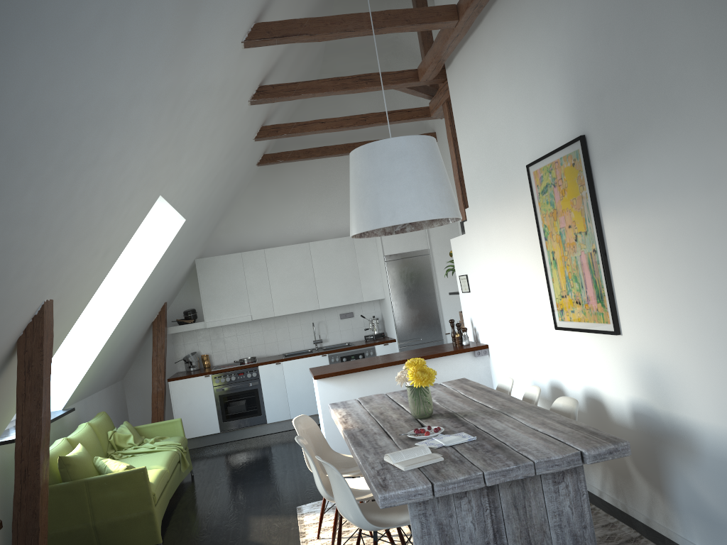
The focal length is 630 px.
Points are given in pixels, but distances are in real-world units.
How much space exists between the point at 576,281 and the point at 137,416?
6496 millimetres

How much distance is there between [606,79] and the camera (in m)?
3.39

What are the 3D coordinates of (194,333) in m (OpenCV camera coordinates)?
(-2.31, 0.84, 8.59)

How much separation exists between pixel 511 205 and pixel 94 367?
431cm

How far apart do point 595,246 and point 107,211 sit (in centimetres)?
297

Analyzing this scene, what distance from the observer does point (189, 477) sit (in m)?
6.49

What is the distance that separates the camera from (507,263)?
17.0 ft

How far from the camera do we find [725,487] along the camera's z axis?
295cm

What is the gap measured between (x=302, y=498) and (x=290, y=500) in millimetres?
101

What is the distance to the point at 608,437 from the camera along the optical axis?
2.85 metres

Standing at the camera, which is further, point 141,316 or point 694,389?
point 141,316

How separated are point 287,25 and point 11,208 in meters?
2.54

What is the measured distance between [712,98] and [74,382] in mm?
5694

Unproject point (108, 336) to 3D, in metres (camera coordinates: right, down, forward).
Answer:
(-2.47, 0.61, 6.08)

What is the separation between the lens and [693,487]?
126 inches

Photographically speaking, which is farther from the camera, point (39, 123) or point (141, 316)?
point (141, 316)

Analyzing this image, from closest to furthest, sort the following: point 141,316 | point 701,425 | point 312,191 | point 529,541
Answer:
point 529,541 → point 701,425 → point 141,316 → point 312,191

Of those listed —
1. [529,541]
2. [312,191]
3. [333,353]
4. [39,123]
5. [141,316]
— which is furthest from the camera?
[312,191]

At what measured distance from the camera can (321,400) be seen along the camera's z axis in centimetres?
579

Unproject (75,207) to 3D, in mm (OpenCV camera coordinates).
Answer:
(-1545, -349, 3379)

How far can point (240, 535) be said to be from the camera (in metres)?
4.58

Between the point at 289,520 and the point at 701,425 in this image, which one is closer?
the point at 701,425

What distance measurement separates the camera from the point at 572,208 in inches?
154
